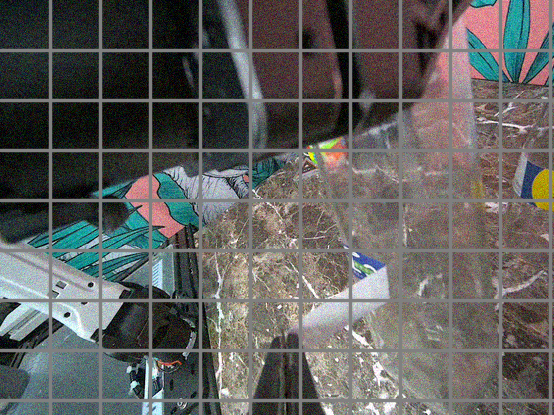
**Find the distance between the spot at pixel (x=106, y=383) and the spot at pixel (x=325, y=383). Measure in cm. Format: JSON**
{"result_cm": 42.0}

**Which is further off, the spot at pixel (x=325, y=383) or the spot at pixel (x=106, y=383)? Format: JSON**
{"result": "spot at pixel (x=106, y=383)"}

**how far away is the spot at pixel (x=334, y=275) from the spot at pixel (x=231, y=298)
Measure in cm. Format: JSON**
{"result_cm": 19.4}

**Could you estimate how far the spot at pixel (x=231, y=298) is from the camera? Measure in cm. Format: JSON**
{"result_cm": 42.2}

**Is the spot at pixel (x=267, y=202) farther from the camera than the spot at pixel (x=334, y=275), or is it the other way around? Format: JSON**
{"result": "spot at pixel (x=267, y=202)"}

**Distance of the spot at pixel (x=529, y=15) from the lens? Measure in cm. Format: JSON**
{"result_cm": 38.9}

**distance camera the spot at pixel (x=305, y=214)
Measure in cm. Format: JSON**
{"result_cm": 46.8}

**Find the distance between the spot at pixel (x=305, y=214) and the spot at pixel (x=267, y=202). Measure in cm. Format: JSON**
{"result_cm": 11.6}

